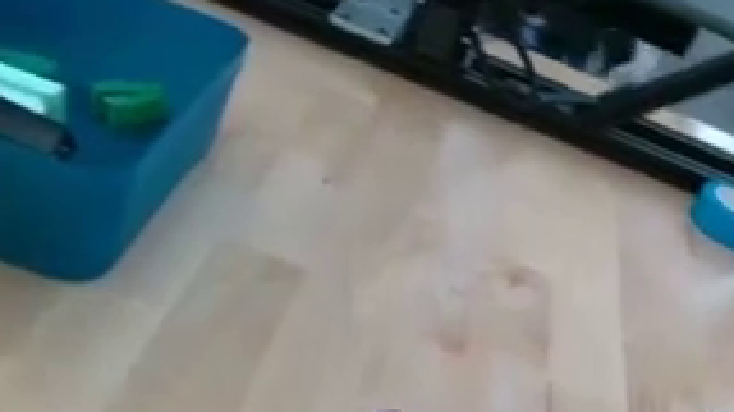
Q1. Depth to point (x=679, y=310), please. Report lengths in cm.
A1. Around 51.8 centimeters.

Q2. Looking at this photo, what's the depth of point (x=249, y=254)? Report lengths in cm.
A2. Around 44.3 centimeters.

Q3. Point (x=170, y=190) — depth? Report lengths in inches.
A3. Around 18.1 inches.

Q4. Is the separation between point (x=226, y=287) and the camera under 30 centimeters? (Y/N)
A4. N.

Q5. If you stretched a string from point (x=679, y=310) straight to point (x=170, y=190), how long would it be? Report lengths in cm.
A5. Around 32.1 centimeters.

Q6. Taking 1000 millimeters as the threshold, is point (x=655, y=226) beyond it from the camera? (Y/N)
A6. N.

